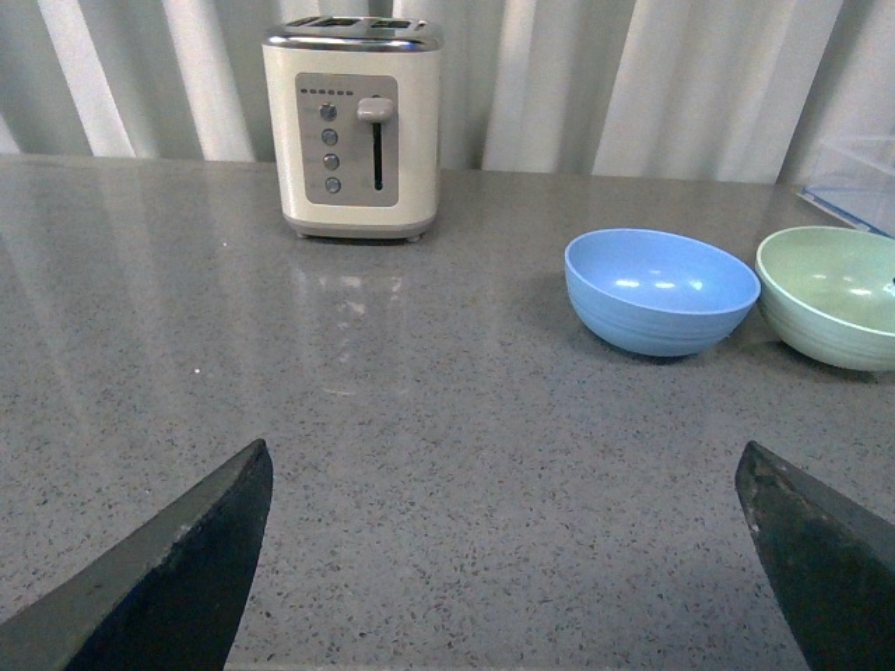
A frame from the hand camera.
In this image, the blue bowl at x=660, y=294 sits on the gripper's right.
The forward offset of the blue bowl from the gripper's fingertips along the tool axis is 32.6 centimeters.
